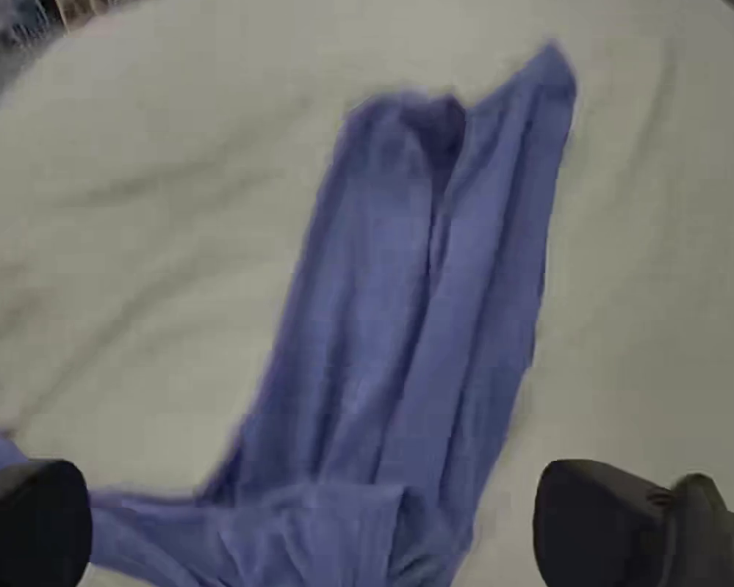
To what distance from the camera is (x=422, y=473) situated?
224 millimetres

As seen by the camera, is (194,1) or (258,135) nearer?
(258,135)

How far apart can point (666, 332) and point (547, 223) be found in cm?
12.2

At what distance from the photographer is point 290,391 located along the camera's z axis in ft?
0.85

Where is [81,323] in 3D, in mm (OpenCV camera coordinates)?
(-253, 30, 315)

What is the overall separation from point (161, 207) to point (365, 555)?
36.0cm

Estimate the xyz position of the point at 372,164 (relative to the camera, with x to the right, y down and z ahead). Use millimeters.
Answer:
(6, -112, 353)

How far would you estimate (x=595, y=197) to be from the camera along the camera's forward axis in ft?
1.03

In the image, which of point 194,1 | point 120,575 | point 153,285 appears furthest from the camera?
point 194,1

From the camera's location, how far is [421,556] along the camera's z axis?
20.0 cm

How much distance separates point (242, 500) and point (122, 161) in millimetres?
431

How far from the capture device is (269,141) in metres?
0.41

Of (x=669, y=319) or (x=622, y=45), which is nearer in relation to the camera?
(x=669, y=319)

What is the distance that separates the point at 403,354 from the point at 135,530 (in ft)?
0.70

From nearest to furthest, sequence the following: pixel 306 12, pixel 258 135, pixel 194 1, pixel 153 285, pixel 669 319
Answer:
pixel 669 319 → pixel 153 285 → pixel 258 135 → pixel 306 12 → pixel 194 1

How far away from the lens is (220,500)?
23.0 centimetres

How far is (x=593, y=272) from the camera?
0.918 feet

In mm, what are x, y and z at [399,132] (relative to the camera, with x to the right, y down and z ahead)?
(32, -145, 359)

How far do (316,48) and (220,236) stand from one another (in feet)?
1.15

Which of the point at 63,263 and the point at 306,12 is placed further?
the point at 306,12

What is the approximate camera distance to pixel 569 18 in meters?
0.50

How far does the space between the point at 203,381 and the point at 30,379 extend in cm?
18.6

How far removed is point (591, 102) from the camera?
0.38 m
